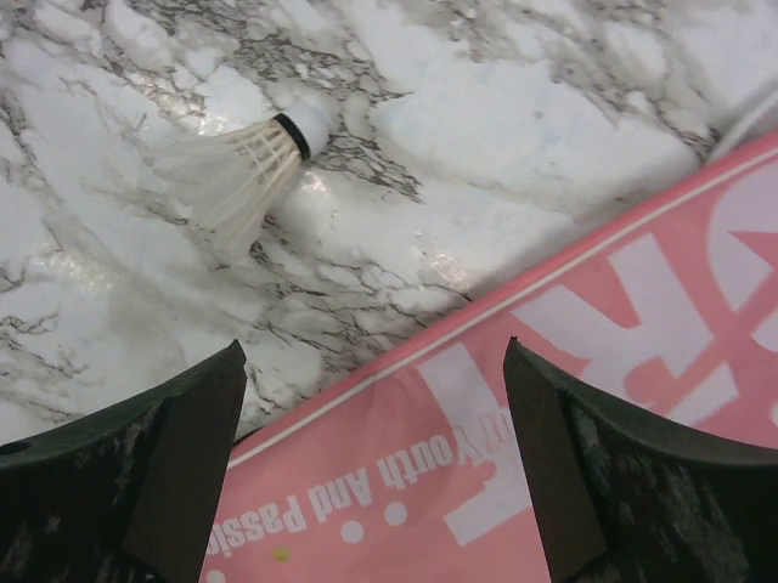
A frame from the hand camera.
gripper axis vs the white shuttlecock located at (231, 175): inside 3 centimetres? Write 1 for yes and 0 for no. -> 0
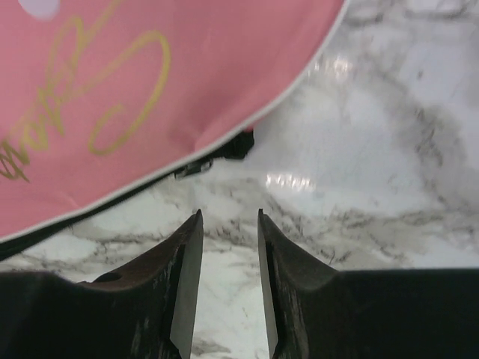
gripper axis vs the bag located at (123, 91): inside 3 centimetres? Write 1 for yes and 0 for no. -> 0
